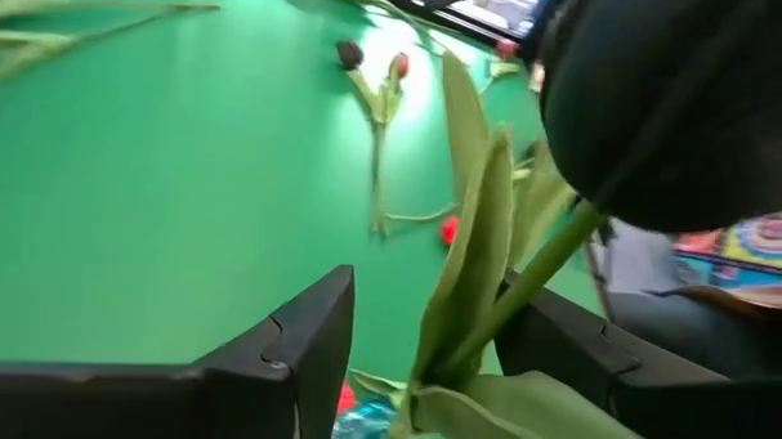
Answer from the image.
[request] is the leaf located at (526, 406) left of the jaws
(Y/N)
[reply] N
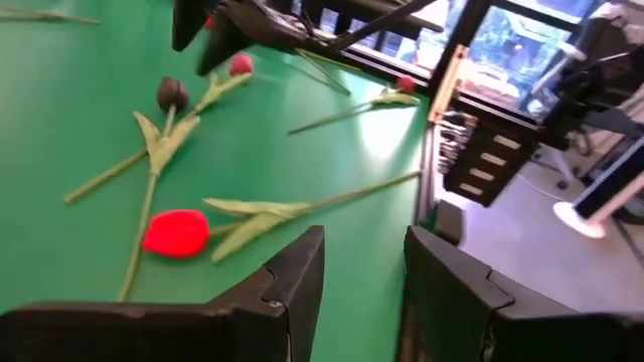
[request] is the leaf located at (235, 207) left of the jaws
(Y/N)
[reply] Y
